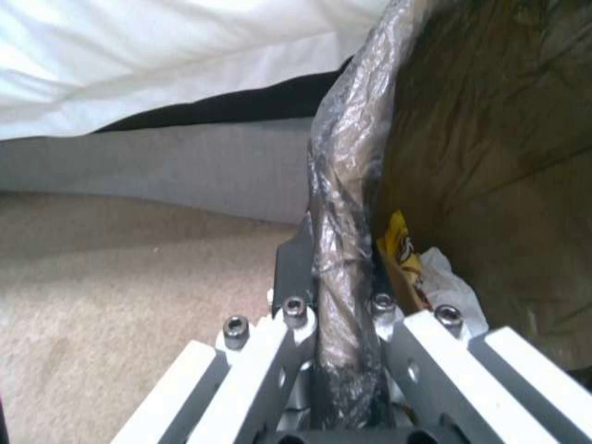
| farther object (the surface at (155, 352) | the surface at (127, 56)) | The surface at (155, 352) |
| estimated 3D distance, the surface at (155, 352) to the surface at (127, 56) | 35cm |
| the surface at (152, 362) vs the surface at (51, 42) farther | The surface at (152, 362) |
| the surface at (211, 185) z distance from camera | 57cm |
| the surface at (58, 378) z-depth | 47cm |
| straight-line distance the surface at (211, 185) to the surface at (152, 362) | 25cm |
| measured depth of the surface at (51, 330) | 51cm |
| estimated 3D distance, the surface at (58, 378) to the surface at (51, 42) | 39cm |
